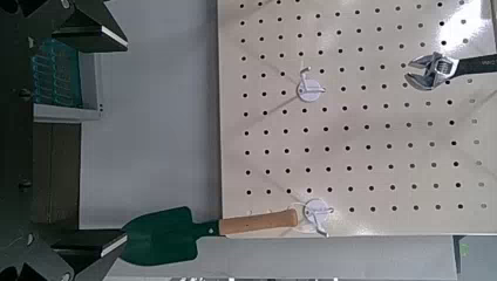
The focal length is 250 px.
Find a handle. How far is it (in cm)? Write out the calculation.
Position in the image: (249, 224)
Endpoints: (220, 226), (296, 217)
Size in pixels = √((296 − 220)² + (226 − 217)²) = 77 px
Physical size ≈ 8.7 cm
Depth = focal length × physical size ÷ size in pixels = 250 × 8.7 ÷ 77 = 28.2 cm
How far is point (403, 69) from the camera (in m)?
0.362
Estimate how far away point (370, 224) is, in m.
0.350
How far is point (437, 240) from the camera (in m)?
0.369
